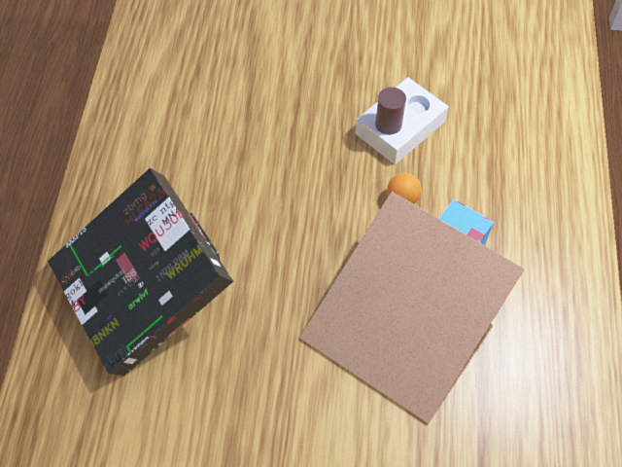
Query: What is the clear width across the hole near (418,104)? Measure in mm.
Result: roughly 30 millimetres
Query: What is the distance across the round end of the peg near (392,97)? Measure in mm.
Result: roughly 35 millimetres
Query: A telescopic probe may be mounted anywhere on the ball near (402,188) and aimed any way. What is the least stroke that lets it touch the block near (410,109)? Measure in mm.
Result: roughly 33 millimetres
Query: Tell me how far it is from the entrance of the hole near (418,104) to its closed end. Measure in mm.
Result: roughly 14 millimetres
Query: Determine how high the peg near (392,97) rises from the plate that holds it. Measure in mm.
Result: roughly 52 millimetres
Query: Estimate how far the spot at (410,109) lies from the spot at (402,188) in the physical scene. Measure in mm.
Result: roughly 143 millimetres
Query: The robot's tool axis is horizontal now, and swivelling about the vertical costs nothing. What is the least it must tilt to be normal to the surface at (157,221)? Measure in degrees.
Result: roughly 62°
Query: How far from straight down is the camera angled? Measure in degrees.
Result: roughly 31°
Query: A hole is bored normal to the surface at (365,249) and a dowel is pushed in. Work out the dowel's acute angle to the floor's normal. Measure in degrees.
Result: roughly 24°
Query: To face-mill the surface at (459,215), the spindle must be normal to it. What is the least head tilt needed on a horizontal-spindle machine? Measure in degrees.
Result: roughly 90°
